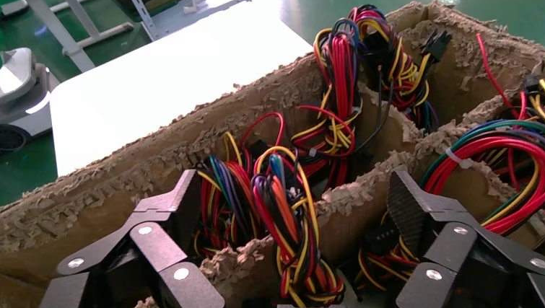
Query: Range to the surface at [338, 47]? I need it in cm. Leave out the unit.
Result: 20
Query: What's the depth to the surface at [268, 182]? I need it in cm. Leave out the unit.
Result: 15
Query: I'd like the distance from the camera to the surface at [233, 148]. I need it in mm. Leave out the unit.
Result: 215
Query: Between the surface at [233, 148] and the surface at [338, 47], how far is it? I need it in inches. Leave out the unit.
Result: 4
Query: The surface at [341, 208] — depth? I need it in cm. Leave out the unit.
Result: 19
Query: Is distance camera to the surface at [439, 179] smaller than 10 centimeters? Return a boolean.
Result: false
